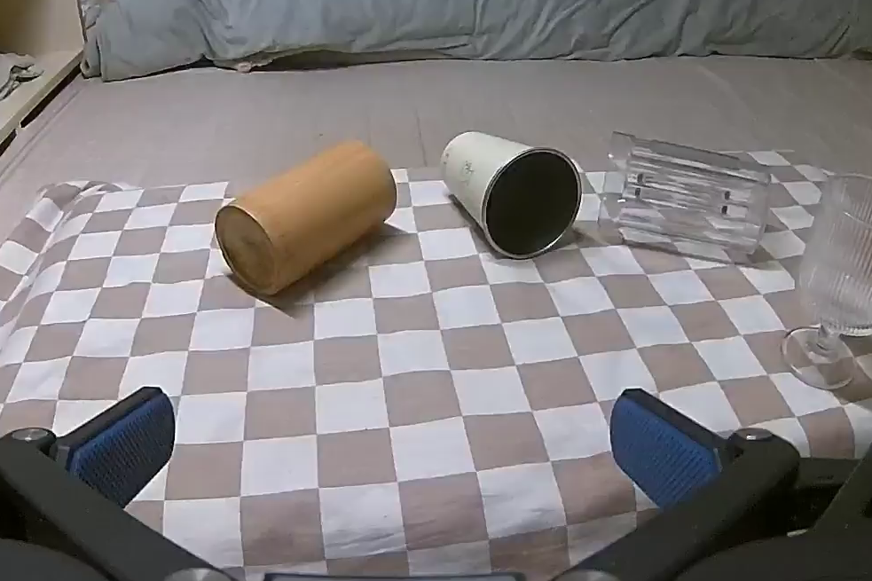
**Which horizontal direction must the wooden cup at column 302, row 218 itself travel to be centred in the picture?**
Right

**For the white cup at column 519, row 194 to reach the location of the checkered cloth at column 411, row 414, what distances along the camera's left/right, up/down and forward/back are needed?**
Left 8.2 centimeters, down 13.0 centimeters, back 11.8 centimeters

**On screen, must the wooden cup at column 302, row 218 move down or up to reach the checkered cloth at column 411, row 414?**
Down

